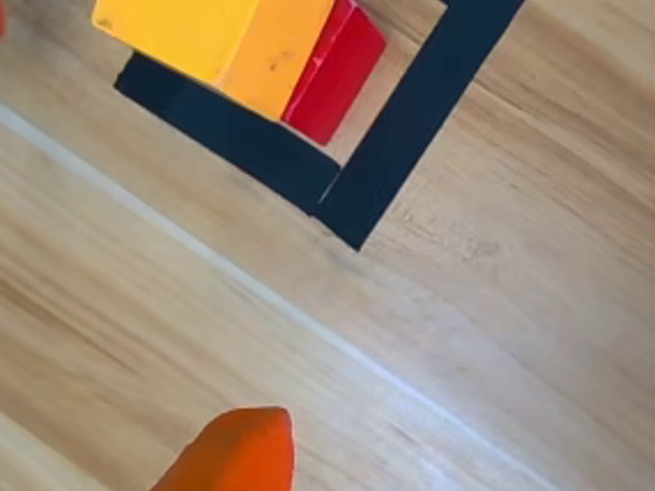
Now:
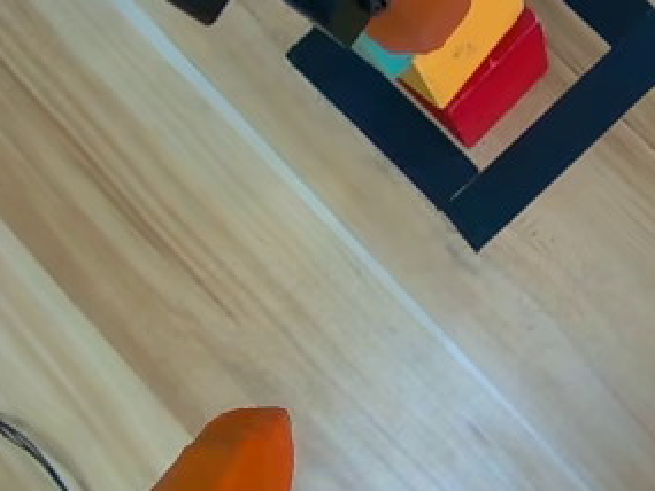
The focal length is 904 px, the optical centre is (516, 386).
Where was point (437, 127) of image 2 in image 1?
[287, 130]
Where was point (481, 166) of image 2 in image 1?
[342, 160]
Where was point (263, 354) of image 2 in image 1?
[170, 400]
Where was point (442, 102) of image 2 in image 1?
[276, 113]
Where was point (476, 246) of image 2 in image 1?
[356, 245]
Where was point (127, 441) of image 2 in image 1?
out of view
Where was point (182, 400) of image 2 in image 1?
[103, 462]
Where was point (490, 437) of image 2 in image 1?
[414, 434]
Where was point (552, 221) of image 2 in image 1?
[426, 203]
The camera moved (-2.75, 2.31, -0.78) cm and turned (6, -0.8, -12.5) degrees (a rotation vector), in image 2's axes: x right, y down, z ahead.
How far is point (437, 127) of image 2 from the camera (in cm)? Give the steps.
Same point in image 1: (287, 130)
Lens distortion: small
Without the rotation = (287, 130) rotated by (-6, 0.8, 12.5) degrees = (355, 189)
Parallax in x = 355 - 437 = -82 px
Pixels from centre = 355 - 516 = -161 px
Depth = (focal length * move right - pixels from centre * move ahead) / parallax = (904 * (-2.75) - (-161) * (-0.78)) / (-82) = (-2486 - 125.58) / (-82) = -2611.58 / (-82) = 31.8 cm
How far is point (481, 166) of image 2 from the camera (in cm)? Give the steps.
Same point in image 1: (342, 160)
Lens distortion: small
Without the rotation = (342, 160) rotated by (-6, 0.8, 12.5) degrees = (400, 228)
Parallax in x = 400 - 481 = -81 px
Pixels from centre = 400 - 516 = -116 px
Depth = (focal length * move right - pixels from centre * move ahead) / parallax = (904 * (-2.75) - (-116) * (-0.78)) / (-81) = (-2486 - 90.48) / (-81) = -2576.48 / (-81) = 31.8 cm
